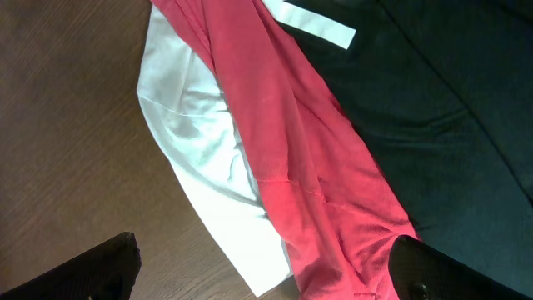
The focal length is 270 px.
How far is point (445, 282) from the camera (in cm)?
6.8
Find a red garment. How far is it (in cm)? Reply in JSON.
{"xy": [337, 216], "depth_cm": 22.6}
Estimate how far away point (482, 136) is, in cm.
19.6
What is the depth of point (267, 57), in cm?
21.2
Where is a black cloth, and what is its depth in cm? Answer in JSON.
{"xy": [428, 79], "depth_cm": 19.8}
